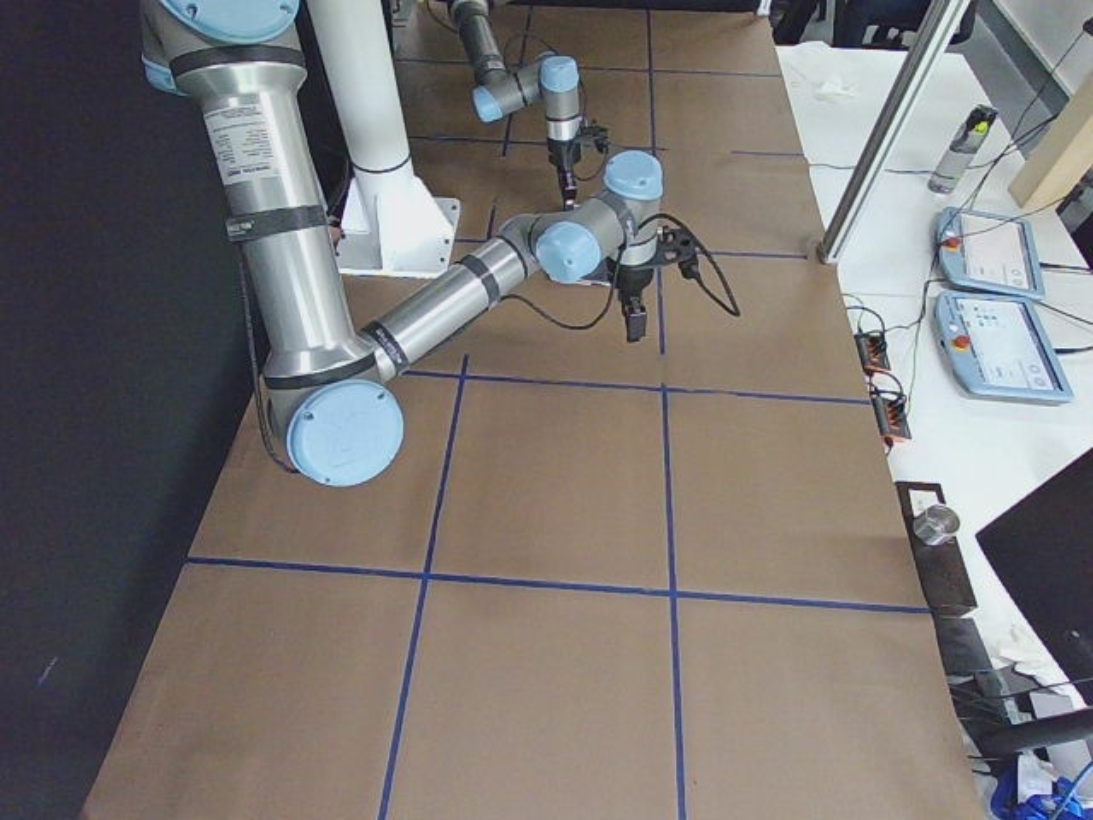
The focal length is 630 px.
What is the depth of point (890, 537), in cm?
106.2
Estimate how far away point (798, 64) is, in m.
2.151
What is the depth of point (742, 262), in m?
1.452
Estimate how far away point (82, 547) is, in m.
0.920
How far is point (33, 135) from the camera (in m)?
0.745
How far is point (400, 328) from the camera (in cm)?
82.1
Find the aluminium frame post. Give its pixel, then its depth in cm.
(940, 33), 102.0 cm
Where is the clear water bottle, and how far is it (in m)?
(962, 147), 1.680 m
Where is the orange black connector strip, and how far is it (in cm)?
(890, 414), 128.4 cm
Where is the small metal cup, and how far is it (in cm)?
(933, 525), 108.6 cm
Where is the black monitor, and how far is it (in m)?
(1040, 545), 0.886 m
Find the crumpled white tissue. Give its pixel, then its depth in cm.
(834, 89), 203.6 cm
